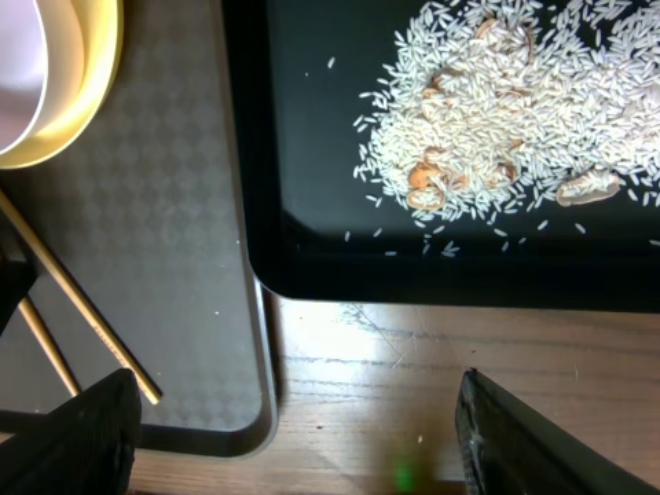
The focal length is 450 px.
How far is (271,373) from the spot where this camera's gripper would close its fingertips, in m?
0.200

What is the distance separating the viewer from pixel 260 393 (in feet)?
1.019

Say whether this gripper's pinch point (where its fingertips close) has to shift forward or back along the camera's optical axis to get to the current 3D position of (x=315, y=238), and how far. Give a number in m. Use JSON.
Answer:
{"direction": "forward", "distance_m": 0.169}

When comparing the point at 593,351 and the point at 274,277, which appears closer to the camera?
the point at 274,277

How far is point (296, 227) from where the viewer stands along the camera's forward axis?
0.262 meters

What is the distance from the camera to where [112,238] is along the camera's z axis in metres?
0.282

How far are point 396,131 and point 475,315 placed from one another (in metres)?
0.118

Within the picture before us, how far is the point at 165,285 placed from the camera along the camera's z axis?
289 millimetres

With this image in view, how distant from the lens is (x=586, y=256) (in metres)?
0.246

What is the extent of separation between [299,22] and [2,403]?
382 millimetres

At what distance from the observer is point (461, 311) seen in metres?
0.271

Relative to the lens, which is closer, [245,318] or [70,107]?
[70,107]

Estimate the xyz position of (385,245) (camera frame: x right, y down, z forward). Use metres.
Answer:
(0.031, -0.001, 0.259)

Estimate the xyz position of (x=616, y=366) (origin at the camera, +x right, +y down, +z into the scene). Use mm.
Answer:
(164, 69, 270)

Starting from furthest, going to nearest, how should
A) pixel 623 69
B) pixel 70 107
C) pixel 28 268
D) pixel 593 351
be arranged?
pixel 28 268 → pixel 593 351 → pixel 70 107 → pixel 623 69

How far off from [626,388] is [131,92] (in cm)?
33.5

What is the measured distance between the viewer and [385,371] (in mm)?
293

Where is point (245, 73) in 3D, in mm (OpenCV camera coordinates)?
(-43, -87, 221)

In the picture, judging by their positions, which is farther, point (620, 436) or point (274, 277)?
point (620, 436)

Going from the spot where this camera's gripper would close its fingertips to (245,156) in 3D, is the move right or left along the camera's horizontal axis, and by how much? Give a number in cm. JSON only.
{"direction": "left", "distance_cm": 3.5}

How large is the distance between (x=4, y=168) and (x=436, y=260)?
27.9 centimetres

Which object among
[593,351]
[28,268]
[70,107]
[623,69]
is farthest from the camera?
[28,268]

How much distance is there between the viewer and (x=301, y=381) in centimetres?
30.6

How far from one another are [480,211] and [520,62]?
0.074 meters

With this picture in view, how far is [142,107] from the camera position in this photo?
9.79 inches

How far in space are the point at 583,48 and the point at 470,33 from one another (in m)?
0.050

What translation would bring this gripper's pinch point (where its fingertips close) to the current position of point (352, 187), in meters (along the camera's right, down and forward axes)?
(0.020, -0.068, 0.155)
